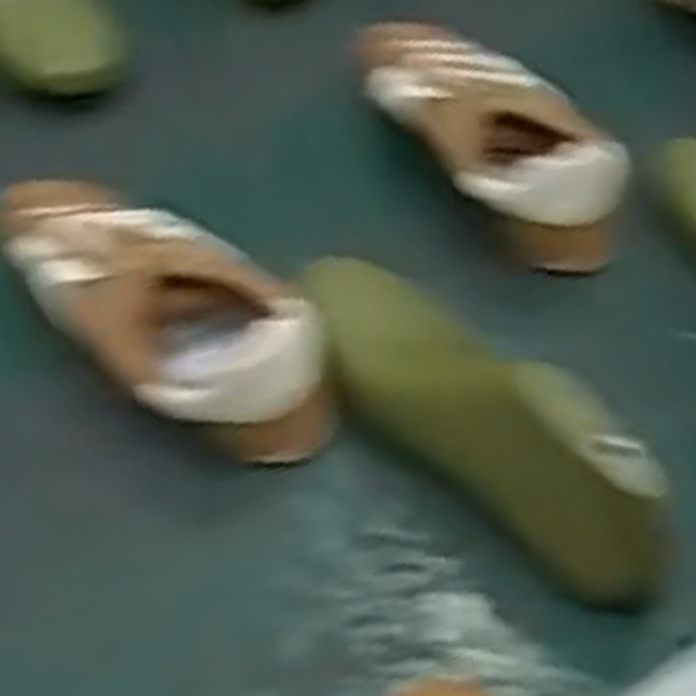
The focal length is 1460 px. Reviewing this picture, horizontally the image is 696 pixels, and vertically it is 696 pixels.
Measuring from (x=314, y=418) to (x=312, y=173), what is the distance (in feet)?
0.825

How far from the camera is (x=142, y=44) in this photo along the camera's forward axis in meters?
1.027

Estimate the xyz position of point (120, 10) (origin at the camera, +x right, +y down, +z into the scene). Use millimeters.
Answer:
(-162, -240, 1044)

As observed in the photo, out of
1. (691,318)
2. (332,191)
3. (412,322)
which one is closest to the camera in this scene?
(412,322)

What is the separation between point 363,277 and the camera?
0.807 metres

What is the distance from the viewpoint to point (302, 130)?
3.280ft

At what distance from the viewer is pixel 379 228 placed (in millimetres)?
945

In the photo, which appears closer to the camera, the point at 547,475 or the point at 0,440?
the point at 547,475

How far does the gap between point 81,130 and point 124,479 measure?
29.3 cm

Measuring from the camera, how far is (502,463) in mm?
708

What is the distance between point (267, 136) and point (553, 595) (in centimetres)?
40.8

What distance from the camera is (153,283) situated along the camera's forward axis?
0.764 metres

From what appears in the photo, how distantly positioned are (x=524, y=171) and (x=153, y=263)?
226 mm

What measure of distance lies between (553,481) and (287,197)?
34.2cm

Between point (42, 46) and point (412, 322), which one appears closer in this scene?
point (412, 322)

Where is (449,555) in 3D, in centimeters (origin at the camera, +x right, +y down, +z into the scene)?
(5.2, 10.5, 74.3)

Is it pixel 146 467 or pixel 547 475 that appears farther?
pixel 146 467

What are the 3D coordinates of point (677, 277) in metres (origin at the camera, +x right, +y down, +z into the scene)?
(0.198, -0.042, 0.869)

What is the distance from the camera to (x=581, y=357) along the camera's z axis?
884 millimetres

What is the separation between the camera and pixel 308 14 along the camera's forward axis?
1076 mm

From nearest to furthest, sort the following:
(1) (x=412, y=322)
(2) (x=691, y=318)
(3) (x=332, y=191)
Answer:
(1) (x=412, y=322) → (2) (x=691, y=318) → (3) (x=332, y=191)

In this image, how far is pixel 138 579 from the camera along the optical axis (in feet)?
2.454

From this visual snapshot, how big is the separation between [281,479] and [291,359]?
69 mm
